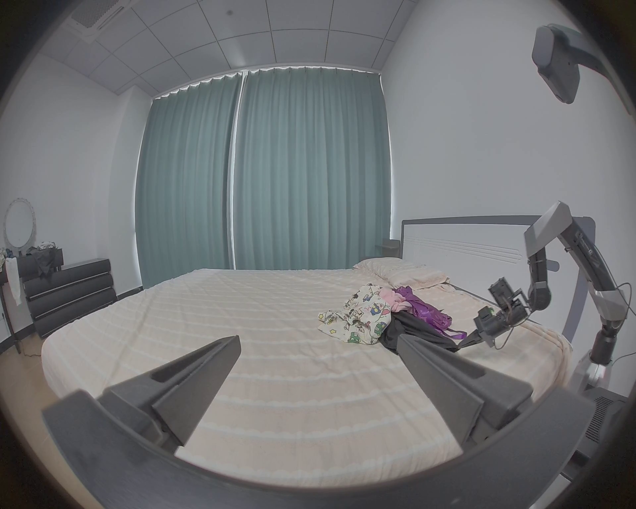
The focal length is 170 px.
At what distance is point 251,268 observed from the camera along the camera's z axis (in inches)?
73.08

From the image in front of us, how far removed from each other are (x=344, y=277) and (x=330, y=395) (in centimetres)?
98.1

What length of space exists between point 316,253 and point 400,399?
5.368ft

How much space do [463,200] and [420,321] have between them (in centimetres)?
82.6

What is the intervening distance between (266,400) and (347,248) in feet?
5.619

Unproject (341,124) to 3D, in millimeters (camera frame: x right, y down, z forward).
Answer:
(270, -1479, 1670)

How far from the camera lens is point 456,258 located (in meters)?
0.882

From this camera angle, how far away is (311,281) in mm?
1186

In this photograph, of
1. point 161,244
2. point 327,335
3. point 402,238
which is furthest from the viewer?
point 161,244

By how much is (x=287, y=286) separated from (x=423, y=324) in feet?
2.650

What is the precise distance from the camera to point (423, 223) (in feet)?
3.982

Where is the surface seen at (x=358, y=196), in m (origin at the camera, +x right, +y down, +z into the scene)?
(0.455, -0.643, 1.816)

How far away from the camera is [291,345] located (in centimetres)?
50.7

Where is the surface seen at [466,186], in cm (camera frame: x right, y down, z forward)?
(89.2, -40.6, 78.5)

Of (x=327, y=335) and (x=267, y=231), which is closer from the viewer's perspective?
(x=327, y=335)

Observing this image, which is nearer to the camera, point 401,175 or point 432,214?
point 432,214

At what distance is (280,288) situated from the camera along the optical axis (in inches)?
41.24

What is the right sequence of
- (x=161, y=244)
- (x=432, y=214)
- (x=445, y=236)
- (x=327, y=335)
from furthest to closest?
(x=161, y=244)
(x=432, y=214)
(x=445, y=236)
(x=327, y=335)

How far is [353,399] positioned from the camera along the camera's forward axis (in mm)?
303

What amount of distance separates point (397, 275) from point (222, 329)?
3.199 feet

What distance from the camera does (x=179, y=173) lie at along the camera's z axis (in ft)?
5.354

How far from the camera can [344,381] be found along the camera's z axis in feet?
1.182

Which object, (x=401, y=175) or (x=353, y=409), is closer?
(x=353, y=409)
